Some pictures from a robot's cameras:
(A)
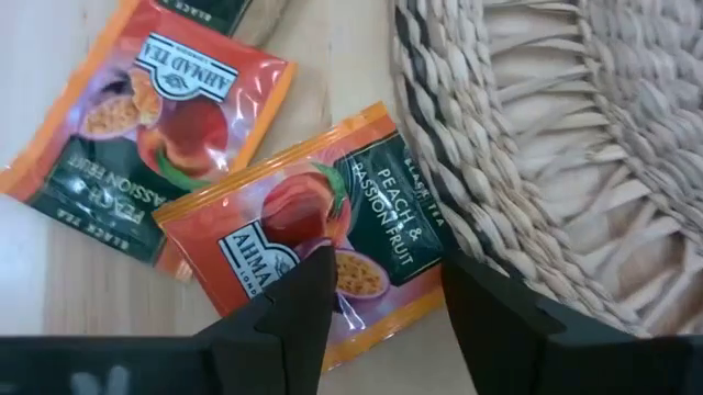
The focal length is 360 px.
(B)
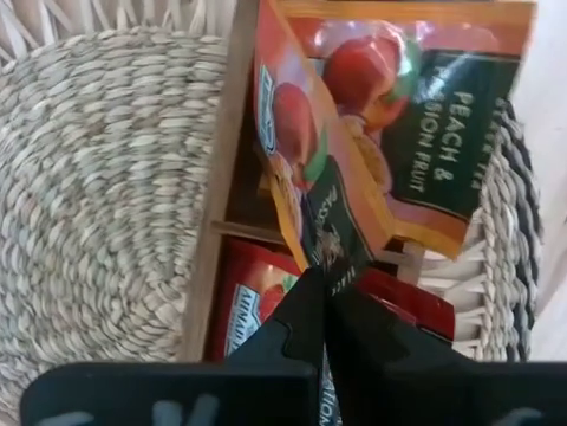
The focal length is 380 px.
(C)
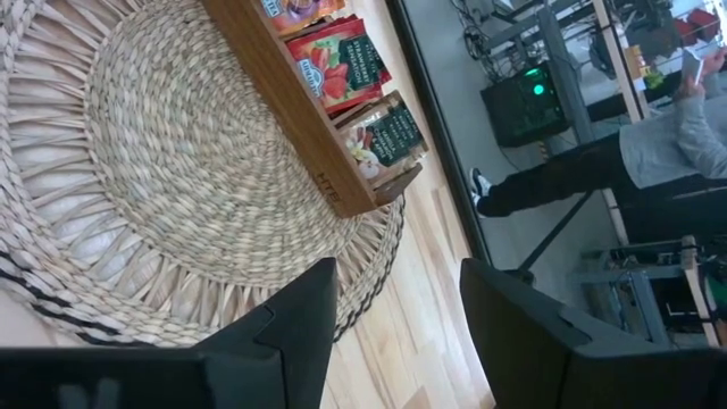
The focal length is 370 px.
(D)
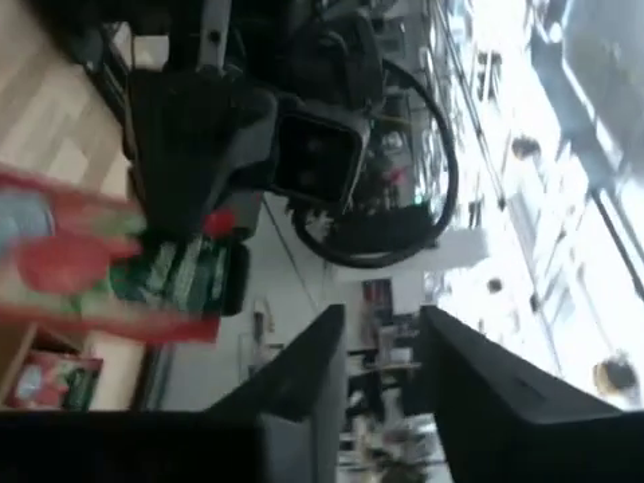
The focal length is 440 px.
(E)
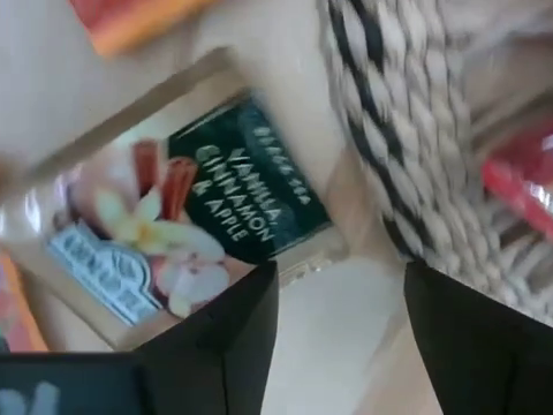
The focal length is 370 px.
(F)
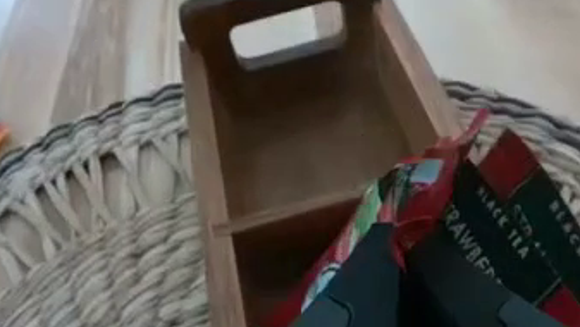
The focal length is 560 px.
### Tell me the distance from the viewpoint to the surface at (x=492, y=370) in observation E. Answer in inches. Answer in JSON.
{"estimate_in": 2.4}

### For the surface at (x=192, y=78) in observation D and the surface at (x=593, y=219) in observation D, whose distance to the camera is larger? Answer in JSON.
{"estimate": "surface at (x=593, y=219) in observation D"}

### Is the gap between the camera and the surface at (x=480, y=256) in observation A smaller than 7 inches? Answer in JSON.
{"estimate": true}

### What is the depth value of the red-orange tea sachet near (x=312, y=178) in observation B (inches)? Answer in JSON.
{"estimate_in": 3.8}

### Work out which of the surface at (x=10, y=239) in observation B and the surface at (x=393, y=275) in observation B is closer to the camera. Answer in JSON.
{"estimate": "surface at (x=393, y=275) in observation B"}

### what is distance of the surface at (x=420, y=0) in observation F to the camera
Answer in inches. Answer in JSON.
{"estimate_in": 10.9}

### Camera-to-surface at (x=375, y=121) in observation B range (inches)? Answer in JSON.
{"estimate_in": 4.4}

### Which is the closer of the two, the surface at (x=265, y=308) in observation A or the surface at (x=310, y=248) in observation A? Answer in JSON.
{"estimate": "surface at (x=265, y=308) in observation A"}

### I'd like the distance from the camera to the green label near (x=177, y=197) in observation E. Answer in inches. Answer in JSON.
{"estimate_in": 3.8}

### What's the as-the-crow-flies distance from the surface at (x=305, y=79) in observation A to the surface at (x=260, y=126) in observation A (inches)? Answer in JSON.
{"estimate_in": 0.8}

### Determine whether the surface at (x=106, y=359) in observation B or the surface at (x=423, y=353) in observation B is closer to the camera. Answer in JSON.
{"estimate": "surface at (x=423, y=353) in observation B"}

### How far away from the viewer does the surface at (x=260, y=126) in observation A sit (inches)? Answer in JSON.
{"estimate_in": 3.9}

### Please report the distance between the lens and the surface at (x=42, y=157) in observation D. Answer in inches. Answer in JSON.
{"estimate_in": 20.3}

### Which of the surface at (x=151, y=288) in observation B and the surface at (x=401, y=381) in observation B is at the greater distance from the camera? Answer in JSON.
{"estimate": "surface at (x=151, y=288) in observation B"}

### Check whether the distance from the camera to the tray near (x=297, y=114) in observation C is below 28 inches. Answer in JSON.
{"estimate": true}

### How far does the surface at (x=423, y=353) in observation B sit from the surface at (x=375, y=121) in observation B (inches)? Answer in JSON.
{"estimate_in": 2.8}

